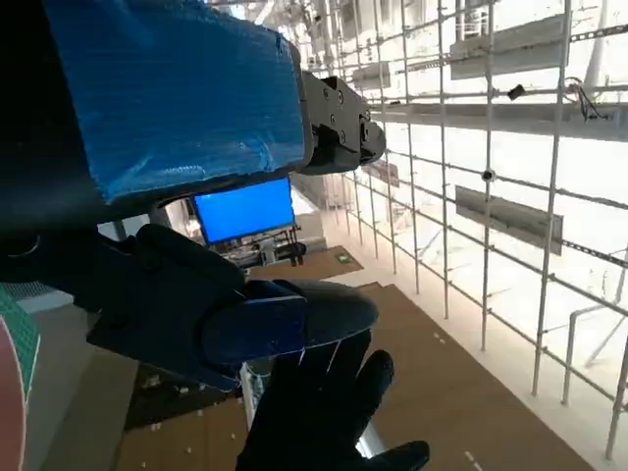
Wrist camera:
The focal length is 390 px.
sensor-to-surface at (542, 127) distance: 238 centimeters
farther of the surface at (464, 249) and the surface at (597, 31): the surface at (464, 249)
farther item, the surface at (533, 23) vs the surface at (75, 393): the surface at (533, 23)
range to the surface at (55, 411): 175 centimeters
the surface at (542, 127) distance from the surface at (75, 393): 306 centimeters
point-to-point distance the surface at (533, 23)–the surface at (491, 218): 142 centimeters
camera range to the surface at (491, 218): 313 centimeters
